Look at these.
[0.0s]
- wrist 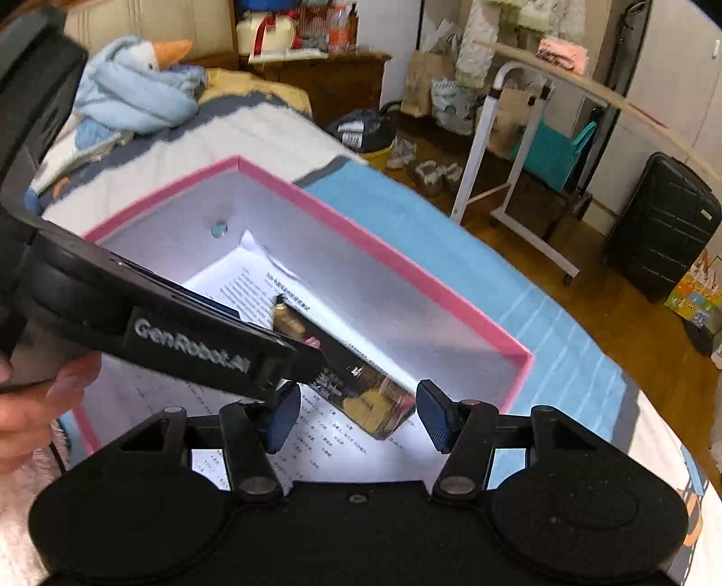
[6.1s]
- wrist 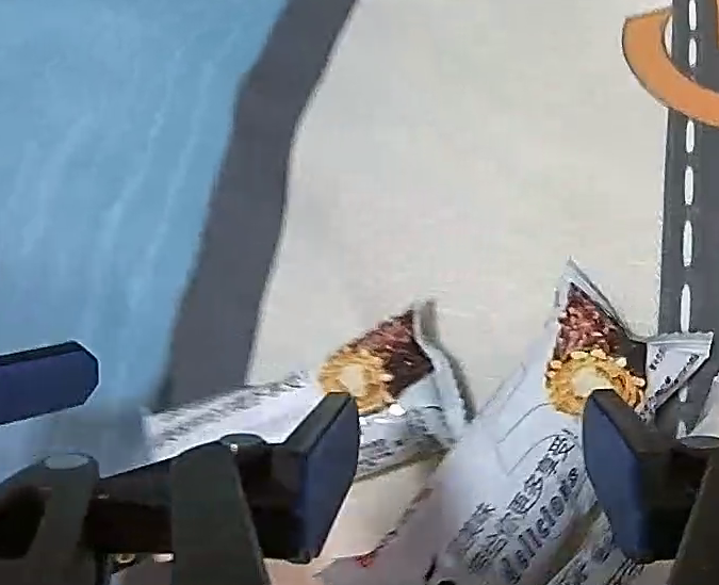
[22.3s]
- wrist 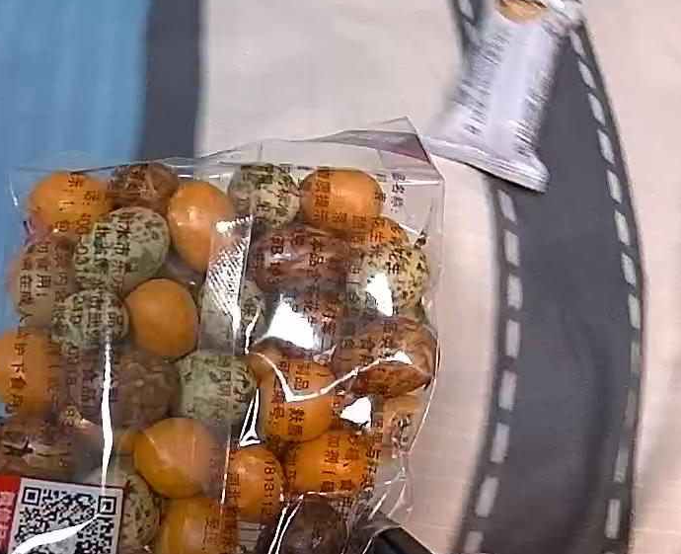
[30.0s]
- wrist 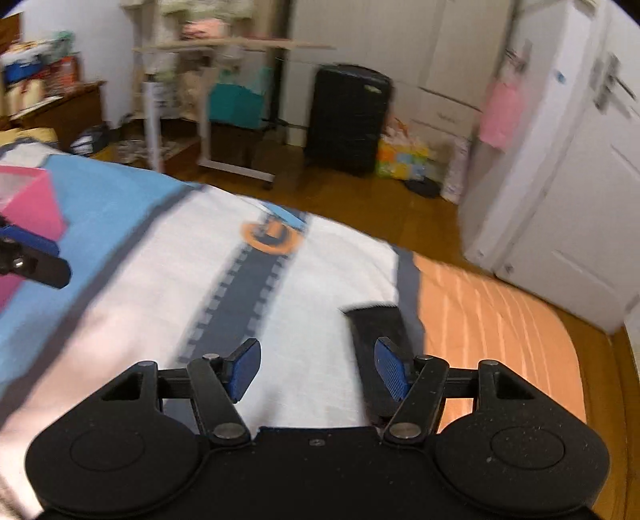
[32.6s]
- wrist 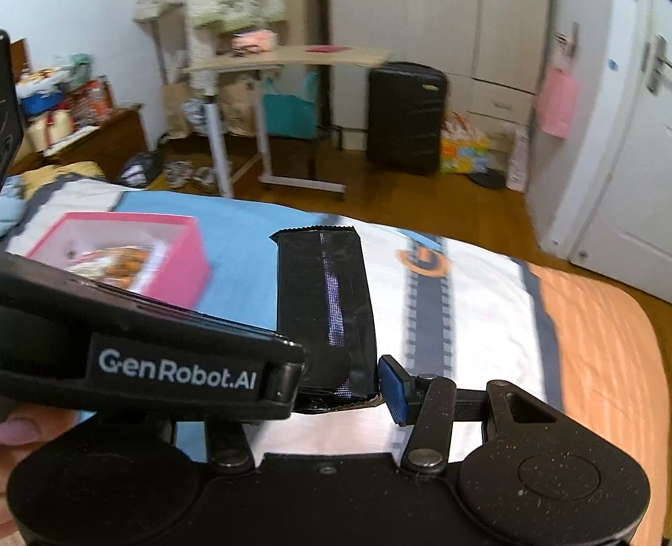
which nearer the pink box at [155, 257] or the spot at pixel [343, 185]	the pink box at [155, 257]
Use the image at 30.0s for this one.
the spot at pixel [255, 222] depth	40 centimetres
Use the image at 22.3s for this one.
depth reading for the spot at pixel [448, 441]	26 centimetres
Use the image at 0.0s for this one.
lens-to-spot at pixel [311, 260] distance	28 centimetres
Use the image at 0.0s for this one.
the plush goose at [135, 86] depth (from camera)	48 centimetres
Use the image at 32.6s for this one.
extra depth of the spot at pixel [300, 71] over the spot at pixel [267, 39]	66 centimetres
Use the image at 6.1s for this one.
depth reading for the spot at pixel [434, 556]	16 centimetres
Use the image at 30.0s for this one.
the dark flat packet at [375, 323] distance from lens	28 centimetres
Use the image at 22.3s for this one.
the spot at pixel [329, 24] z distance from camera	35 centimetres
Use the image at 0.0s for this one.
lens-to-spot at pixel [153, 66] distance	52 centimetres
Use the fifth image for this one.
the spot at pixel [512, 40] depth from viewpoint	111 centimetres
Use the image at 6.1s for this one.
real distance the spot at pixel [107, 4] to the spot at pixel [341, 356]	27 centimetres
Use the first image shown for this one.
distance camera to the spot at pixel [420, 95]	131 centimetres
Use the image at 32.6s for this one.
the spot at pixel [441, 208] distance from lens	137 centimetres
